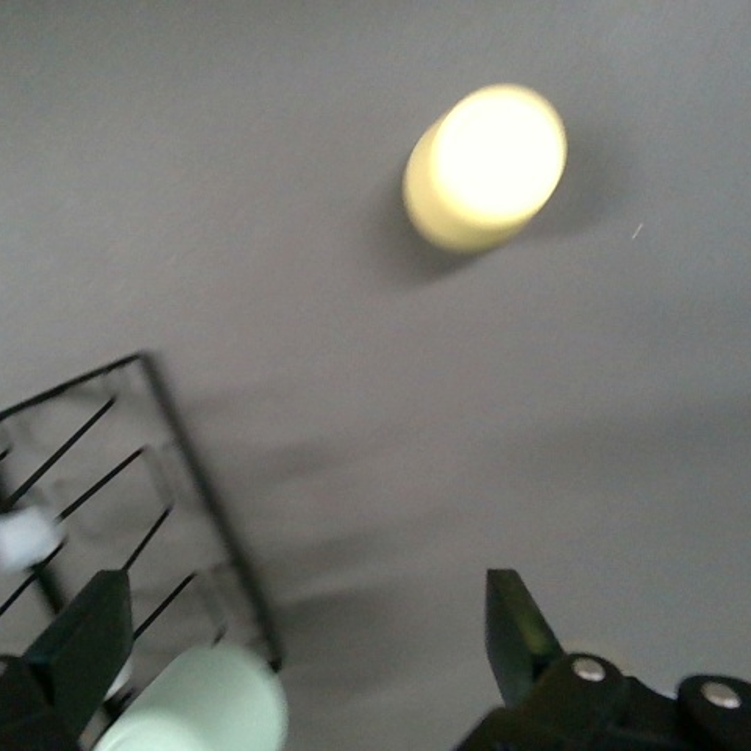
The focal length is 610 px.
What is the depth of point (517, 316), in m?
0.354
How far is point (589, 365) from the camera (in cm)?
35.7
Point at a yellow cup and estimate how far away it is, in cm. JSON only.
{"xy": [485, 165], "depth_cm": 26.0}
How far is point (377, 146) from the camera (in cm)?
34.0
